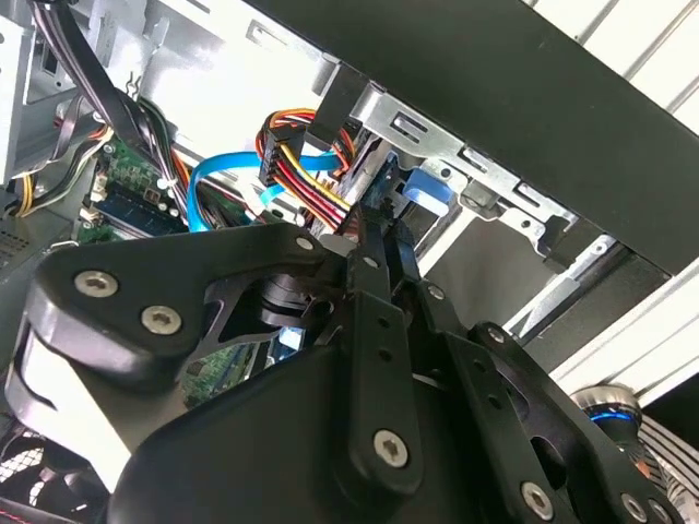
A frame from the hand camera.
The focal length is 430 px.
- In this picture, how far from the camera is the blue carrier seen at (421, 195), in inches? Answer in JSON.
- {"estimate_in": 5.9}
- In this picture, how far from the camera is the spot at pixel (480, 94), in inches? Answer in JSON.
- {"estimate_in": 4.7}
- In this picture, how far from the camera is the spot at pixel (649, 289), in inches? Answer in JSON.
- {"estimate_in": 5.8}
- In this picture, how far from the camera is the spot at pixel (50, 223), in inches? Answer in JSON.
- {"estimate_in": 13.4}
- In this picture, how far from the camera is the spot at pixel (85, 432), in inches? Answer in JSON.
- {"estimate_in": 2.7}
